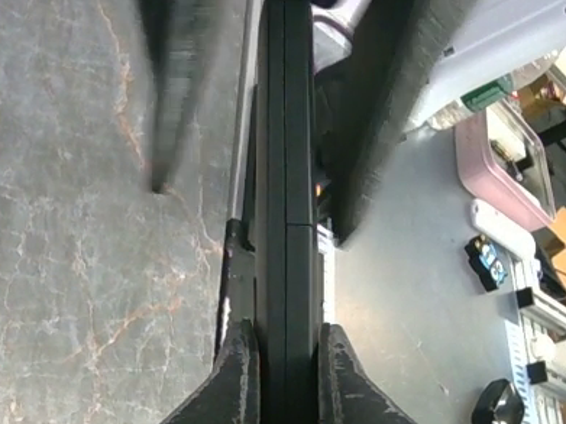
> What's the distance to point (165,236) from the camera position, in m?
0.500 m
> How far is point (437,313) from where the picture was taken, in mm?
730 mm
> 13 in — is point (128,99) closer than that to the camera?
Nope
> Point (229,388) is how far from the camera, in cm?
9.9 cm
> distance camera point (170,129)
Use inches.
5.2 in
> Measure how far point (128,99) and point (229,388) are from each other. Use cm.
46.5 cm
